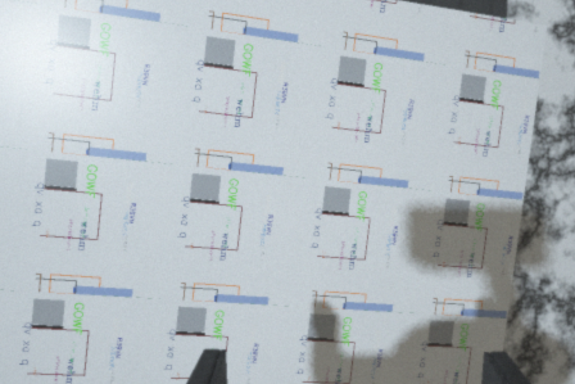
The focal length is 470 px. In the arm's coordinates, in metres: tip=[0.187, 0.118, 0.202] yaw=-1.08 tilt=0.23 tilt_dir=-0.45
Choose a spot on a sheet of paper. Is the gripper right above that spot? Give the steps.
Sheet of paper: at (195, 185)
Where the gripper would land: (295, 261)
Error right in the picture ≈ -0.047 m
Error up in the picture ≈ 0.039 m
Picture right, in the arm's axes = (cos(yaw), sin(yaw)) = (cos(-1.08), sin(-1.08)) = (0.471, -0.882)
Picture up, in the arm's axes = (-sin(yaw), cos(yaw)) = (0.882, 0.471)
Move = error right × picture right + error up × picture up = -0.047 × (0.471, -0.882) + 0.039 × (0.882, 0.471) = (0.012, 0.060) m
New position = tip + move = (0.187, 0.118) + (0.012, 0.060) = (0.199, 0.178) m
Distance to move = √(0.012² + 0.060²) = 0.061 m
Lined up (within 0.02 m)? 0.061 ≥ 0.02, so no
